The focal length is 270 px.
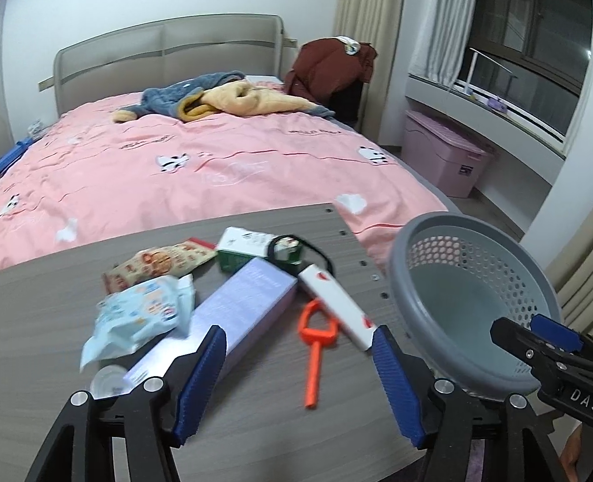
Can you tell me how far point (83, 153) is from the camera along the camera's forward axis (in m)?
0.67

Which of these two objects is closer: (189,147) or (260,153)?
(260,153)

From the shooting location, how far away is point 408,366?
0.271ft

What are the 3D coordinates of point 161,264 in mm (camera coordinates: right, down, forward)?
(-122, 19, 223)

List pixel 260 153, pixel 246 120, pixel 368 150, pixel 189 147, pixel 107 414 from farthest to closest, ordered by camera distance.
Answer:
pixel 246 120 > pixel 368 150 > pixel 189 147 > pixel 260 153 > pixel 107 414

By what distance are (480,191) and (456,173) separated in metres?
0.44

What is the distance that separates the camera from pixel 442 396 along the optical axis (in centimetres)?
6.3

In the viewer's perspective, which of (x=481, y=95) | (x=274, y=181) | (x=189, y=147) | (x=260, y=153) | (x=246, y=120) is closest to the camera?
(x=274, y=181)

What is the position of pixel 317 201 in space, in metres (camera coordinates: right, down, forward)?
(0.038, -0.074, 0.498)

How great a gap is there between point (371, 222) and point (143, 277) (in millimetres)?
414

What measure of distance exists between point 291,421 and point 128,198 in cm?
48.5

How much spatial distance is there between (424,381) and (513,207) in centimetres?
224.6

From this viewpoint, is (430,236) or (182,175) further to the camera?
(182,175)

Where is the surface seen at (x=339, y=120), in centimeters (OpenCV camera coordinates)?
(26.5, -75.9, 156.4)

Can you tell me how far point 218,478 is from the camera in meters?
0.12

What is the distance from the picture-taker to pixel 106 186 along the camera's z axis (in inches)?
19.13

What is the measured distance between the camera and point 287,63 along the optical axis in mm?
1960

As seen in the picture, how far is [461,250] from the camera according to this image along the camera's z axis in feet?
1.22

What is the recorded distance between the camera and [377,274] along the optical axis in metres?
0.28

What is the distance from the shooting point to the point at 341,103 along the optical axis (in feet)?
4.88

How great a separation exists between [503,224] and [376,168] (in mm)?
1707

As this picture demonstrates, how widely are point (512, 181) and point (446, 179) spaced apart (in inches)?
22.99

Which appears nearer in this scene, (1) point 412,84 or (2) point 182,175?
(2) point 182,175
